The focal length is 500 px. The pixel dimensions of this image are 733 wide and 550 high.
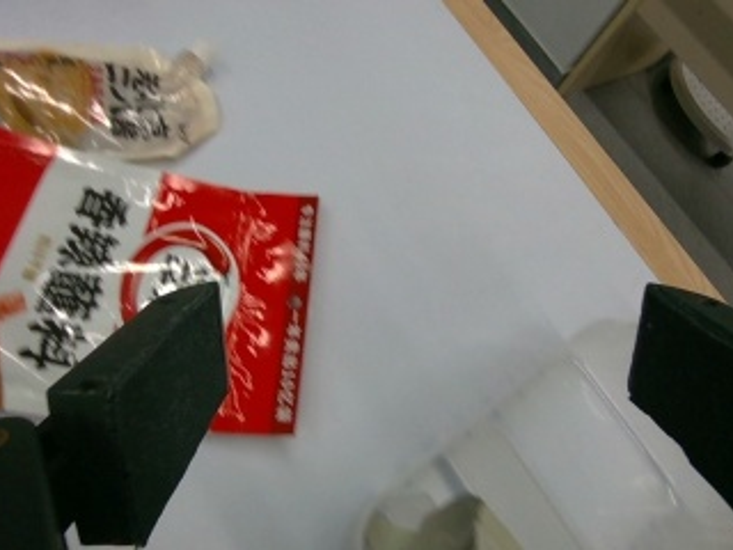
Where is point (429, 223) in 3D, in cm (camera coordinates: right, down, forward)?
(4.7, -3.9, 37.0)

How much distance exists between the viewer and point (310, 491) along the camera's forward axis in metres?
0.264

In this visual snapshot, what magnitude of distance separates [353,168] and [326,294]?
4.22 inches

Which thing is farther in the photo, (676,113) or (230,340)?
(676,113)

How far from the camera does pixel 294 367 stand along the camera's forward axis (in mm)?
278

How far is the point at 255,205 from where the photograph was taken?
32.8 cm

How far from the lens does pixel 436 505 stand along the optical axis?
0.281m

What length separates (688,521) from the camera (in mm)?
318

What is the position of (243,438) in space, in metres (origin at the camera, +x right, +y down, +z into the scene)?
(-0.065, 0.087, 0.266)

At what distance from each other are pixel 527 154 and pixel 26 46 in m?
0.383

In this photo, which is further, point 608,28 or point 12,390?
point 608,28

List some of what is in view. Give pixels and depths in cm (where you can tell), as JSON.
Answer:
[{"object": "packet", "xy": [74, 299], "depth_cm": 26.6}, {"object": "clear plastic container", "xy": [544, 457]}]

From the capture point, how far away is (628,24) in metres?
1.360

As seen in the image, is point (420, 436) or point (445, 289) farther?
point (445, 289)

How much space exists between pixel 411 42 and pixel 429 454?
0.364 meters

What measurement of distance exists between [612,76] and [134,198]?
1785mm

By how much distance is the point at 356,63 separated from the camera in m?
0.424

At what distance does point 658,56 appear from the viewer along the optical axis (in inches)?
68.46
